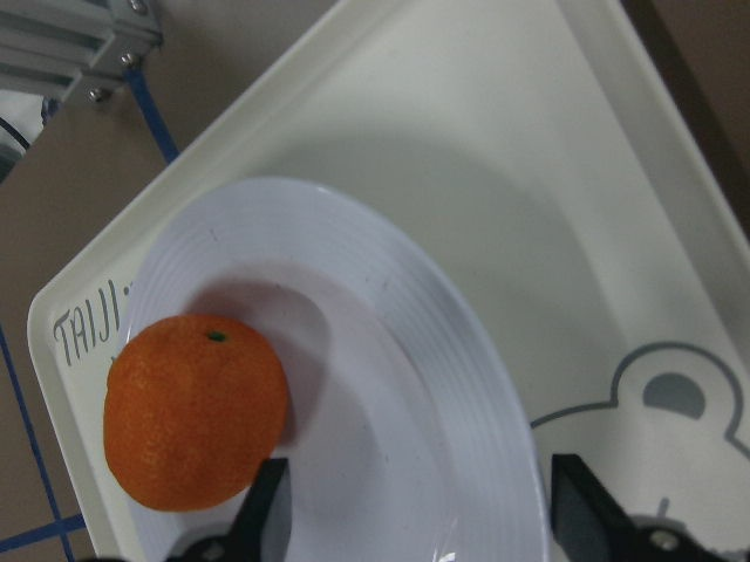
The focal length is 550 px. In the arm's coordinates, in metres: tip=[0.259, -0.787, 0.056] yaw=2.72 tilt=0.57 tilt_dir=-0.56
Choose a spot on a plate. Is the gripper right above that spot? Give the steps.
Plate: at (407, 444)
Where the gripper would land: (456, 448)
Offset right in the picture ≈ -0.031 m
Offset up in the picture ≈ -0.009 m
Picture right, in the arm's axes = (cos(yaw), sin(yaw)) = (cos(2.72), sin(2.72)) = (-0.912, 0.409)
Picture up, in the arm's axes = (-sin(yaw), cos(yaw)) = (-0.409, -0.912)
Move = offset right × picture right + offset up × picture up = -0.031 × (-0.912, 0.409) + (-0.009) × (-0.409, -0.912) = (0.032, -0.004) m
Target = tip + move = (0.259, -0.787) + (0.032, -0.004) = (0.291, -0.791) m
Length of the move = √(0.032² + (-0.004)²) = 0.032 m
Lined up (within 0.02 m)? 0.032 ≥ 0.02, so no
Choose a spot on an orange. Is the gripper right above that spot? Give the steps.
Orange: at (196, 403)
Where the gripper would land: (456, 448)
Offset right in the picture ≈ -0.083 m
Offset up in the picture ≈ 0.014 m
Picture right, in the arm's axes = (cos(yaw), sin(yaw)) = (cos(2.72), sin(2.72)) = (-0.912, 0.409)
Picture up, in the arm's axes = (-sin(yaw), cos(yaw)) = (-0.409, -0.912)
Move = offset right × picture right + offset up × picture up = -0.083 × (-0.912, 0.409) + 0.014 × (-0.409, -0.912) = (0.070, -0.047) m
Target = tip + move = (0.259, -0.787) + (0.070, -0.047) = (0.329, -0.834) m
Length of the move = √(0.070² + (-0.047)²) = 0.084 m
Lined up (within 0.02 m)? 0.084 ≥ 0.02, so no
